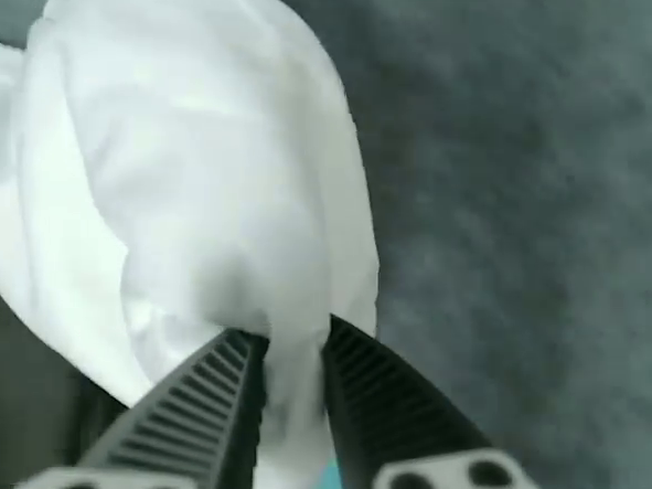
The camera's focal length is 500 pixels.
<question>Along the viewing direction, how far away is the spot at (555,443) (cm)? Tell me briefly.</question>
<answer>Approximately 23.5 cm.</answer>
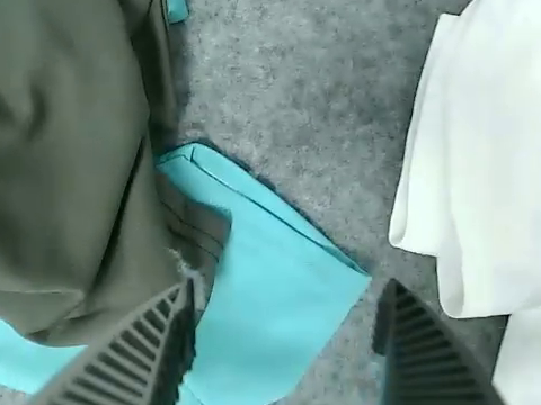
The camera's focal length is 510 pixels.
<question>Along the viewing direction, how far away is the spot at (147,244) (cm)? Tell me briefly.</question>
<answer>Approximately 19.9 cm.</answer>
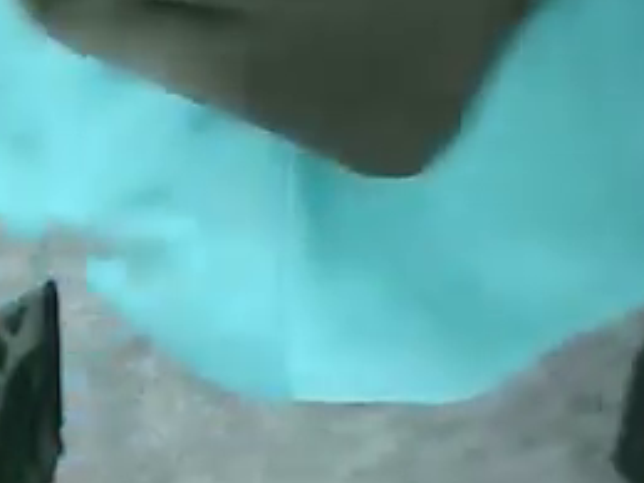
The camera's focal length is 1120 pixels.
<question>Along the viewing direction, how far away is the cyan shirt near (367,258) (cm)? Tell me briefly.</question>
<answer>Approximately 20.6 cm.</answer>
